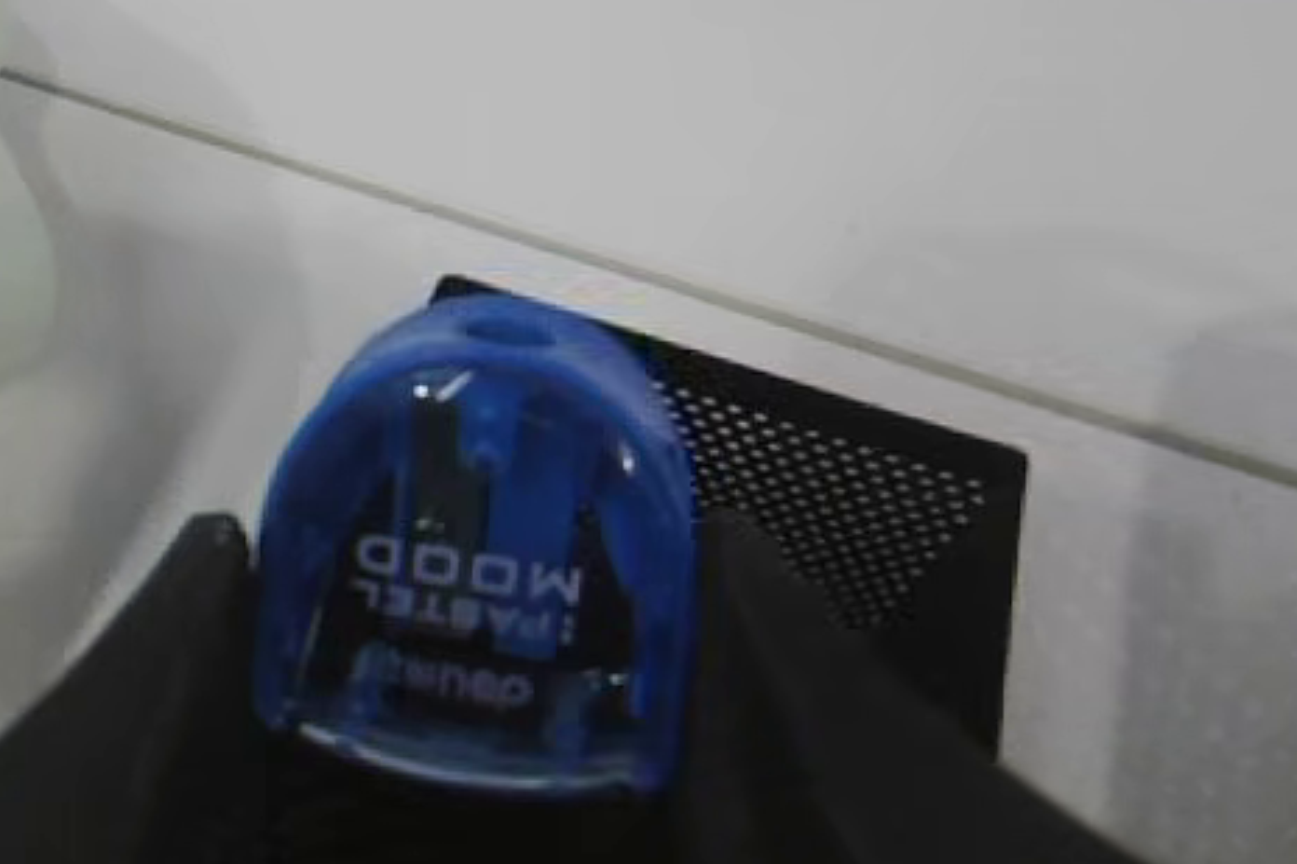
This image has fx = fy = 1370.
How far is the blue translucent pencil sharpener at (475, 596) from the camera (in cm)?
10.9
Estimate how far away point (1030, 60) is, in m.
0.350
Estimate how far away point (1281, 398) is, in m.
0.294
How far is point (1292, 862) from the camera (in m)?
0.237
